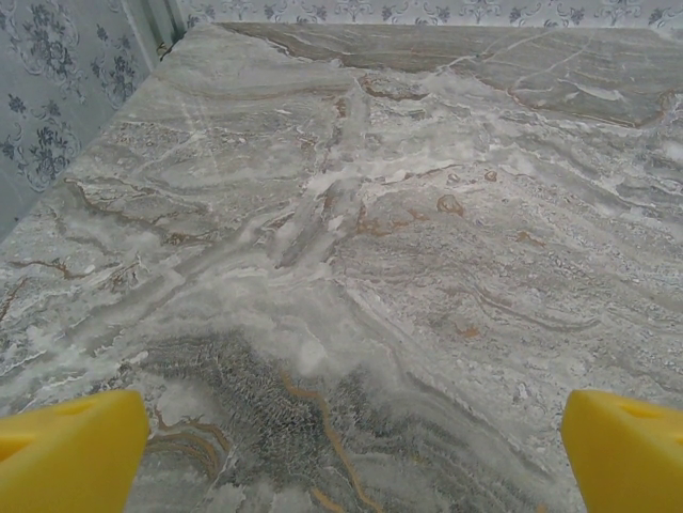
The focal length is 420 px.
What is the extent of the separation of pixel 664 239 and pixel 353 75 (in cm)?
22.7

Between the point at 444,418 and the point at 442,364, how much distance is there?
0.021 metres

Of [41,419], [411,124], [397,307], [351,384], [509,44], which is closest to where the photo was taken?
[41,419]

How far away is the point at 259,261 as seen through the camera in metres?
0.205

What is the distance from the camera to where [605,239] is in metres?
0.202

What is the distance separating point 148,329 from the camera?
184 millimetres

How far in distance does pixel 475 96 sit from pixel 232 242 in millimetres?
193

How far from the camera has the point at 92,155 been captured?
0.268 metres

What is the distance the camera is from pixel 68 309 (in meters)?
0.194

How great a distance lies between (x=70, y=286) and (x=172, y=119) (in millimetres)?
142

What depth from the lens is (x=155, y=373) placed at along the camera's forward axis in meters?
0.171

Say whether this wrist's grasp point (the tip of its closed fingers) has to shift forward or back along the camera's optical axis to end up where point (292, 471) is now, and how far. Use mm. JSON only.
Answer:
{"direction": "forward", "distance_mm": 52}

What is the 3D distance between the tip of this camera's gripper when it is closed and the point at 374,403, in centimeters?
7.0

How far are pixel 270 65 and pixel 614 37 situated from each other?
275 mm

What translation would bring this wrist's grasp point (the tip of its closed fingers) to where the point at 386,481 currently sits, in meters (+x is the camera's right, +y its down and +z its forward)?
(0.012, 0.041, 0.049)

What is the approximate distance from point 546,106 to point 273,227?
0.199 metres

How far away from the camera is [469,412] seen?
154 millimetres

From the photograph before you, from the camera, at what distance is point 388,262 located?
201 millimetres

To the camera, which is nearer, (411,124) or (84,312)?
(84,312)

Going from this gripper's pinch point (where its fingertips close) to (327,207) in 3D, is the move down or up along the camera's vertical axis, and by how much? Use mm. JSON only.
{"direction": "up", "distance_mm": 62}

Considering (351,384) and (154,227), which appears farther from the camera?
(154,227)

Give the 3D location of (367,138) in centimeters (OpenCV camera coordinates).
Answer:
(1.3, -7.5, 26.3)

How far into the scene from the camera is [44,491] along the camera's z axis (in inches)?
2.56

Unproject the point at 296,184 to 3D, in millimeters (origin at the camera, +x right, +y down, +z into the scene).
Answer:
(-29, -42, 240)

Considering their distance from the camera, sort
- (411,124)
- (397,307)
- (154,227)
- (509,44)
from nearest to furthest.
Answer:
(397,307)
(154,227)
(411,124)
(509,44)

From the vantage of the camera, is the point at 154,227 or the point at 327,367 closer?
the point at 327,367

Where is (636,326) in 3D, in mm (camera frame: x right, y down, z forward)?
(121, 29, 172)
